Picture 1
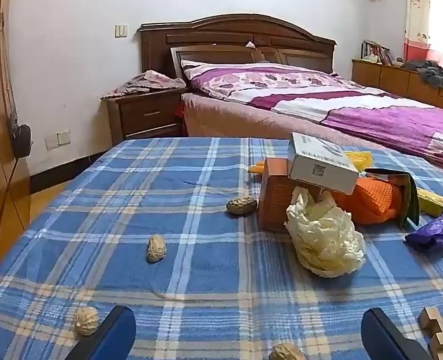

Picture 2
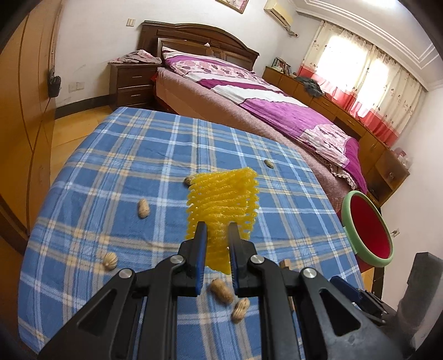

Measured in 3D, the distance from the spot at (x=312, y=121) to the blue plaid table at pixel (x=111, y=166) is 57.9 inches.
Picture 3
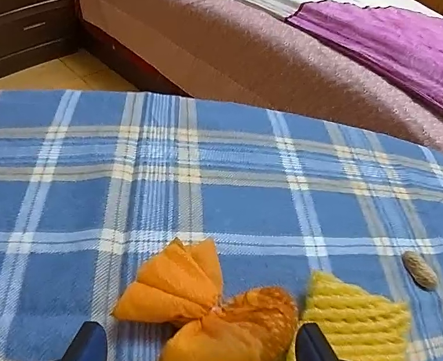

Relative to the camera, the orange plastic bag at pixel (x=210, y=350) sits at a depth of 4.3 inches.
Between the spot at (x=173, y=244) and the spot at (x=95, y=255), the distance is 1.5 inches.
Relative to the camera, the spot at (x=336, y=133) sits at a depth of 10.7 inches.
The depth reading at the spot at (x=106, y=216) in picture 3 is 6.8 inches.
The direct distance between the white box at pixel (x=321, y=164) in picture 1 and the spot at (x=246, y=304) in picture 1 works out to 4.3 inches.
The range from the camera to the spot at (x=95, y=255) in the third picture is 6.1 inches.
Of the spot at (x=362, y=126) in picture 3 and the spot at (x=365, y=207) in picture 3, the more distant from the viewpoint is the spot at (x=362, y=126) in picture 3.
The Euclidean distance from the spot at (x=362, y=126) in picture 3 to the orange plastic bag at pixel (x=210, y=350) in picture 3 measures 25.3 inches.
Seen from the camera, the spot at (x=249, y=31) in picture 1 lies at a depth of 85.8 inches.
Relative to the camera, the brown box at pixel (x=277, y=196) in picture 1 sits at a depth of 8.8 inches.
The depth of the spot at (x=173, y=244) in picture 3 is 5.8 inches.
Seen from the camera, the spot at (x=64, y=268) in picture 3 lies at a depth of 5.7 inches.
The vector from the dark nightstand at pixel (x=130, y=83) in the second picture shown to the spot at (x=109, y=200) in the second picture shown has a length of 60.8 inches.
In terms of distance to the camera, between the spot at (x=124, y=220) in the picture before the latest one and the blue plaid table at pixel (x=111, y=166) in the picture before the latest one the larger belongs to the blue plaid table at pixel (x=111, y=166) in the picture before the latest one.
